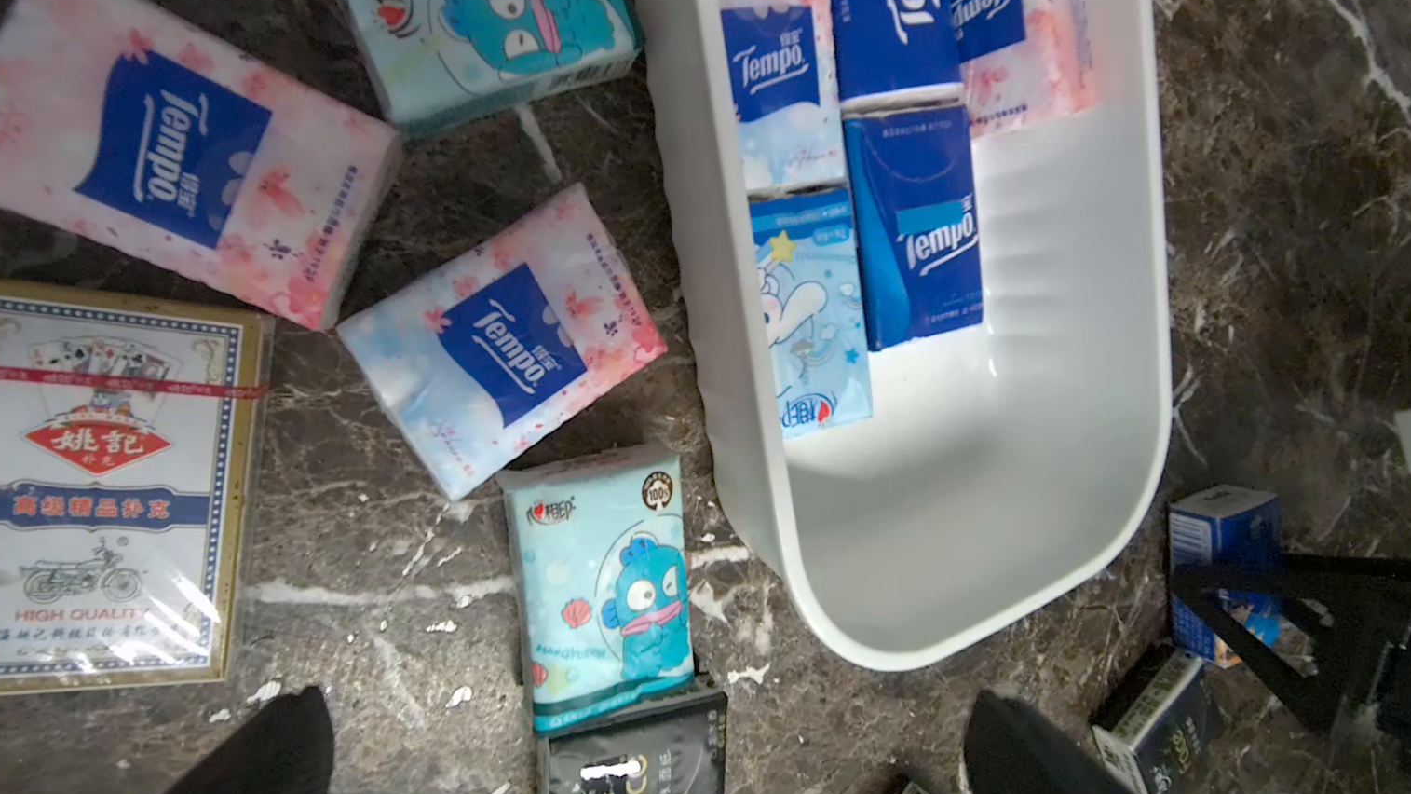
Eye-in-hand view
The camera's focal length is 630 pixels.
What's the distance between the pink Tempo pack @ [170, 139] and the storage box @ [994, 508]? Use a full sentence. Measured point to point, the pink Tempo pack @ [170, 139] and the storage box @ [994, 508] are 282 mm apart.
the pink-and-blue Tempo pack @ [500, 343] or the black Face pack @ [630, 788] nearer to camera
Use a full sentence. Of the pink-and-blue Tempo pack @ [500, 343] and the black Face pack @ [630, 788], the shallower in depth is the pink-and-blue Tempo pack.
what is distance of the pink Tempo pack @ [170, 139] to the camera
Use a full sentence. The pink Tempo pack @ [170, 139] has a depth from the camera of 137 mm.
